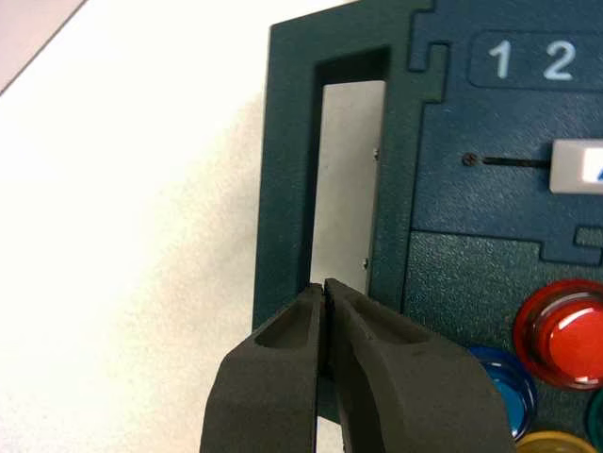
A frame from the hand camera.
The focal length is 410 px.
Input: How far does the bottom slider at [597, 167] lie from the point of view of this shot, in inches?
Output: 3.8in
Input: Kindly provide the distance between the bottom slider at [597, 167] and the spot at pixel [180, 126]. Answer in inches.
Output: 7.1in
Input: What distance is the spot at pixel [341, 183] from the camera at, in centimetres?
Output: 20.2cm
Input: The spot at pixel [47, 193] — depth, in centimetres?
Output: 22.9cm
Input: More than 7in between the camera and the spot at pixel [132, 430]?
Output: Yes
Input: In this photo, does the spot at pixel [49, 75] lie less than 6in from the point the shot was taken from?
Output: No
